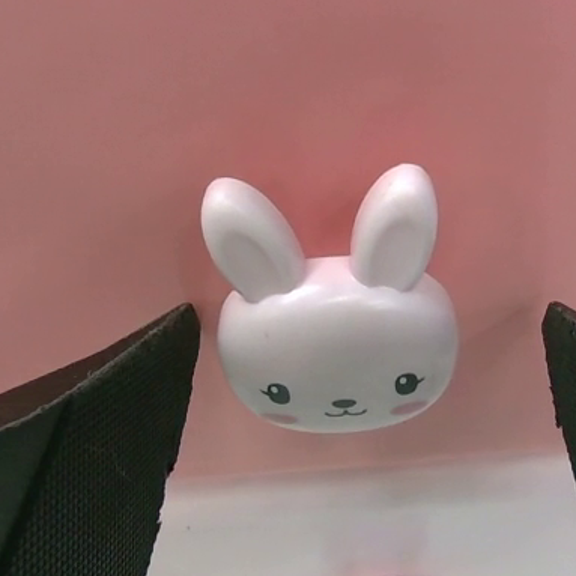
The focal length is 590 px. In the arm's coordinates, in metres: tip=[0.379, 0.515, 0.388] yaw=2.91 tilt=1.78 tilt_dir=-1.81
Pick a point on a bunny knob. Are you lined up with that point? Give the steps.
Bunny knob: at (336, 334)
Where the gripper would land if lowered straight down: (368, 319)
Error right in the image: about -0.006 m
Error up in the image: about -0.020 m
Image right, in the arm's axes = (cos(yaw), sin(yaw)) = (cos(2.91), sin(2.91)) = (-0.973, 0.230)
Image up, in the arm's axes = (-sin(yaw), cos(yaw)) = (-0.230, -0.973)
Move = error right * image right + error up * image up = -0.006 * (-0.973, 0.230) + (-0.020) * (-0.230, -0.973) = (0.010, 0.018) m
Goal = tip + move = (0.379, 0.515) + (0.010, 0.018) = (0.389, 0.533) m
Length of the move = sqrt(0.010^2 + 0.018^2) = 0.021 m
Lined up (within 0.02 m)? 0.021 >= 0.02, so no
